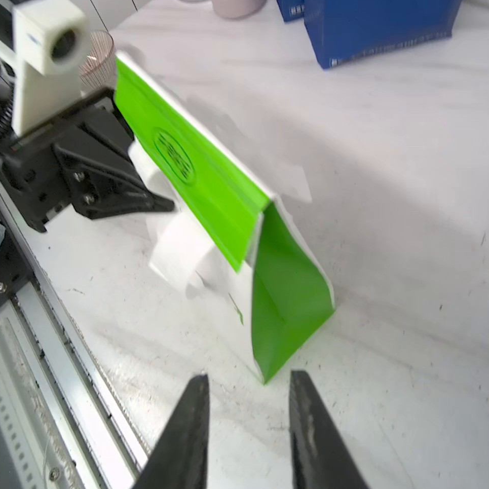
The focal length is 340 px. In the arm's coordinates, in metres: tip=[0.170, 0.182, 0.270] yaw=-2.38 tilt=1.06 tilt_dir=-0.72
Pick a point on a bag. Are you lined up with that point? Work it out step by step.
Bag: pixel (211, 190)
Spot straight below the gripper: (292, 427)
Gap right in the picture: about -0.016 m
Gap up in the picture: about 0.067 m
Picture right, in the arm's axes = (cos(yaw), sin(yaw)) = (cos(-2.38), sin(-2.38)) = (-0.724, -0.690)
Picture up, in the arm's axes = (-sin(yaw), cos(yaw)) = (0.690, -0.724)
Move = gap right * picture right + gap up * picture up = -0.016 * (-0.724, -0.690) + 0.067 * (0.690, -0.724) = (0.058, -0.037) m
New position = tip + move = (0.170, 0.182) + (0.058, -0.037) = (0.228, 0.145) m
Distance to move = sqrt(0.058^2 + (-0.037)^2) = 0.069 m
Lined up (within 0.02 m)? 0.069 >= 0.02, so no
